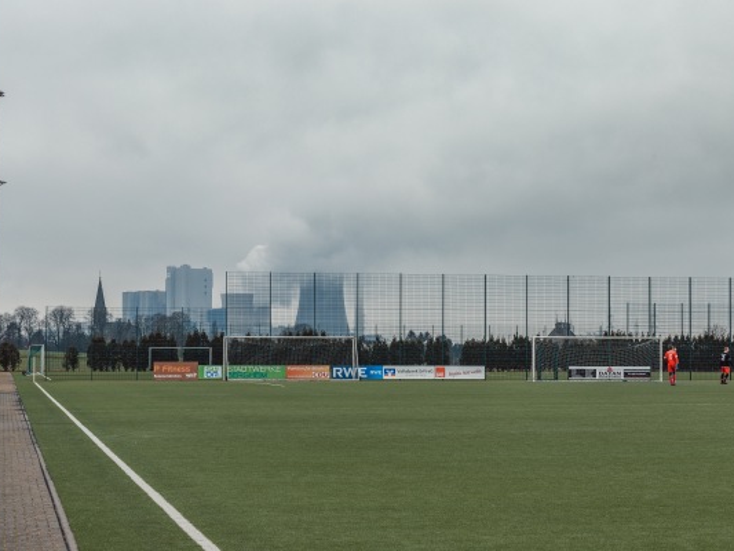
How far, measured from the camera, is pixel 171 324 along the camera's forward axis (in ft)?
224

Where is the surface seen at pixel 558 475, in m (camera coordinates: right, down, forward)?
(2.37, 2.48, 13.74)

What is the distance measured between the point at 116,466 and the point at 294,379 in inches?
1670

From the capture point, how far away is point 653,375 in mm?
62816

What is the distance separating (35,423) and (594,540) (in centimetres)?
1707

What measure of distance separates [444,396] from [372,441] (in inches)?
753

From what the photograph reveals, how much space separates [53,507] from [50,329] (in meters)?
61.4

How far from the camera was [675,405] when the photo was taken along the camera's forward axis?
3087 centimetres

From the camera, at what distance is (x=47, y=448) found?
17.7 meters

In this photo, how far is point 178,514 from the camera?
10.6 metres

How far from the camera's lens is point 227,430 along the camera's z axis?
69.9 ft

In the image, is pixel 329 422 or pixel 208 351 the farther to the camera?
pixel 208 351

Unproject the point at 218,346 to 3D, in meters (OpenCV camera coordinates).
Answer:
(-8.85, 4.22, 66.05)

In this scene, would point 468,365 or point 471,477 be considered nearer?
point 471,477

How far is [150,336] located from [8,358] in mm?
11269

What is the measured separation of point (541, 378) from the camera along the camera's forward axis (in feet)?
197

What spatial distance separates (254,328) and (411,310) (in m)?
9.45

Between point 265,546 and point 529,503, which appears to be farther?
point 529,503

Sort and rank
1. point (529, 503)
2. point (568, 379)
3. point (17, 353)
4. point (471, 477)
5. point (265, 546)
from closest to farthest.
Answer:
point (265, 546) → point (529, 503) → point (471, 477) → point (568, 379) → point (17, 353)

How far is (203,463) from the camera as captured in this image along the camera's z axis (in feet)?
49.8

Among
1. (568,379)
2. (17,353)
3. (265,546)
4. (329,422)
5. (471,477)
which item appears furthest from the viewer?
(17,353)

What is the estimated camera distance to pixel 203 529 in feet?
31.9

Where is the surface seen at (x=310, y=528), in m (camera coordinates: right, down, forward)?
(-0.50, 2.24, 9.85)
